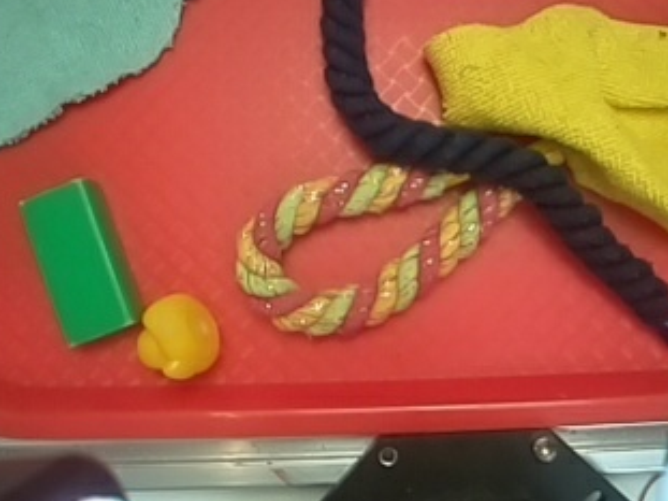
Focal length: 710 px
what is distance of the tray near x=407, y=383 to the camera 29.7 cm
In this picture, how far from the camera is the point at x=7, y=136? 31.6 cm
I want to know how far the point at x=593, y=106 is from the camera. 27.3 cm
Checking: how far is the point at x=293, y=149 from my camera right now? 30.9 cm
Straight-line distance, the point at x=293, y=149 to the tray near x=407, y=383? 11.1 cm
